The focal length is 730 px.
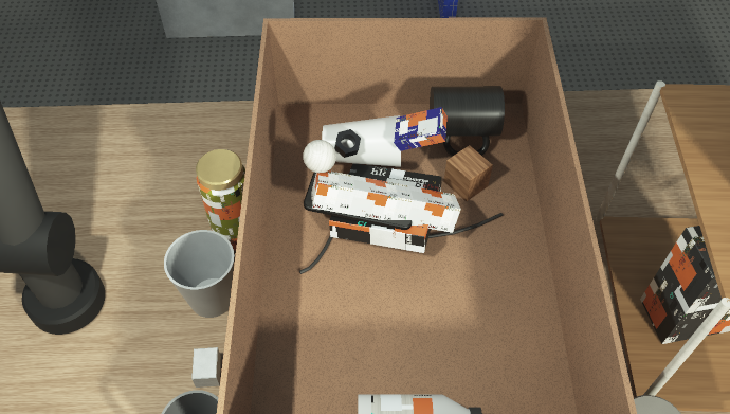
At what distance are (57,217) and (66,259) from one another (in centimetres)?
5.7

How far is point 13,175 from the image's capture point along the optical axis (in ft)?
2.45

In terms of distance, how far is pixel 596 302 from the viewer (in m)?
0.80

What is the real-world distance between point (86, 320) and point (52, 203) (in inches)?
8.55

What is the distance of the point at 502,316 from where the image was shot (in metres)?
0.94

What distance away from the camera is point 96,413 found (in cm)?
86.7

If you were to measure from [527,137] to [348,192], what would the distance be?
0.35m

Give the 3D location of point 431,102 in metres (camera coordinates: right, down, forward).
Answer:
(0.098, -0.155, 1.077)

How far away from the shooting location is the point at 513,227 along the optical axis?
1.02 metres

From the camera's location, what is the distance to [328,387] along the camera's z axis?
0.89m

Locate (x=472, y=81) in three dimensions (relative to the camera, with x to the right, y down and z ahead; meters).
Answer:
(0.166, -0.194, 1.122)

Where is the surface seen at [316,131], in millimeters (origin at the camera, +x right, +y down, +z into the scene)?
(-75, -116, 1126)

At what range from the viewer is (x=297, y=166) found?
1086 millimetres

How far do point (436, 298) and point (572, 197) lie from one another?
0.22m

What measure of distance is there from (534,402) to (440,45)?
515 mm

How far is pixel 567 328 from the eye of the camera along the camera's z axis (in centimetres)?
90.6

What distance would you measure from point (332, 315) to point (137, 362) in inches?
9.89

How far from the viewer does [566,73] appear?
223.5 cm
